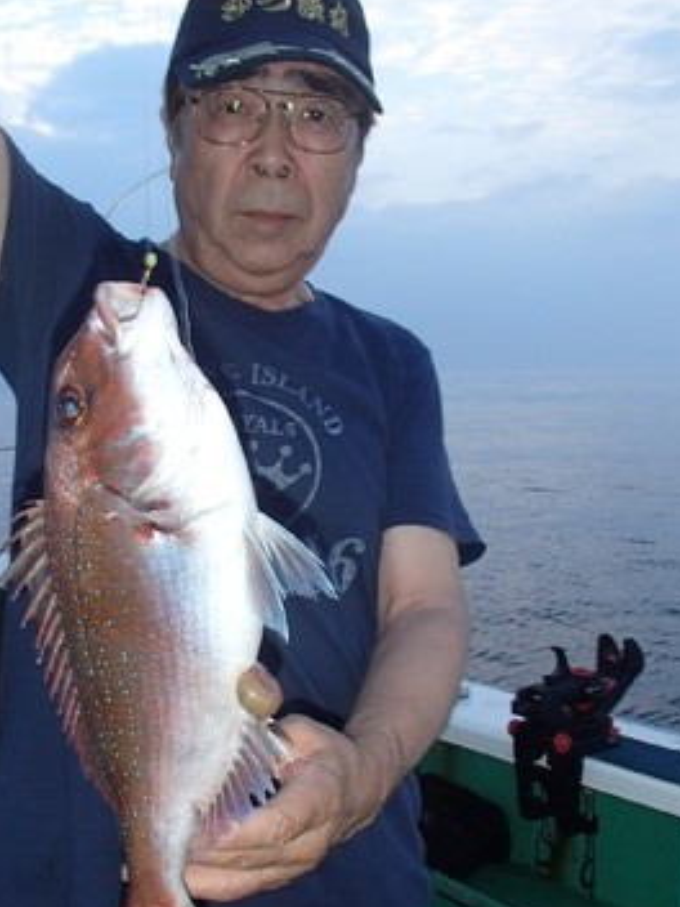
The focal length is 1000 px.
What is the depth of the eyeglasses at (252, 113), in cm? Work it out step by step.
Edges: (181, 109), (360, 125)
Real size ~ 15.0 cm
Size in pixels = sqrt((360 - 181)**2 + (125 - 109)**2) = 180 px
Distance = focal length * real size / size in pixels = 1000 * 15.0 / 180 = 83.3 cm
